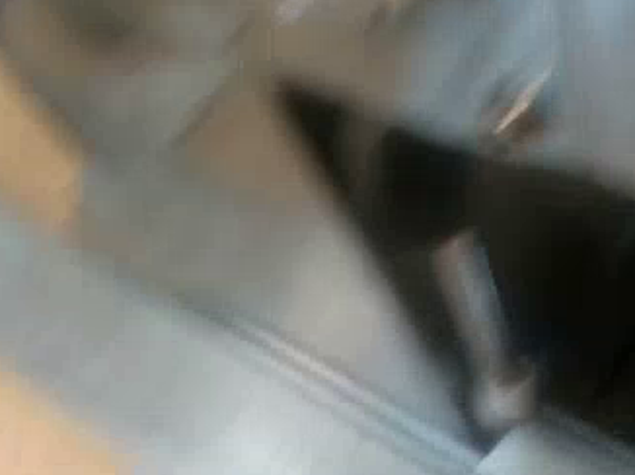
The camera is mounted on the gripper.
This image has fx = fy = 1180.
Compute the depth of pixel (28, 304) in camera coordinates. Use centimetres. Reply in plain English.
Answer: The z-distance from the camera to pixel (28, 304) is 40.8 centimeters.
What depth would a depth sensor at the camera report for pixel (538, 388) (centimetres)? Reply in plain English.
Answer: Pixel (538, 388) has a depth from the camera of 33.2 centimeters.
Straight-line distance, pixel (226, 193) to pixel (538, 388) (centimetres)? Reply in plain English.
Answer: As the crow flies, pixel (226, 193) to pixel (538, 388) is 13.4 centimeters.
When you look at this picture and think about how far things are from the camera, which would you say is nearer, pixel (439, 43) or pixel (168, 308)? Reply in plain English.
Answer: Comparing pixel (439, 43) and pixel (168, 308), the smaller distance from the camera belongs to pixel (439, 43).
depth of pixel (149, 468)
Use centimetres. Reply in plain English.
Answer: The z-distance from the camera to pixel (149, 468) is 36.3 centimeters.
distance from camera to pixel (39, 275) (centimetres)? Reply in plain English.
Answer: The camera sees pixel (39, 275) at a depth of 41.3 centimeters.
Work out how far pixel (226, 193) is from the camera's viewpoint. Use centimetres. Reply in plain English.
Answer: The estimated depth of pixel (226, 193) from the camera is 40.8 centimeters.
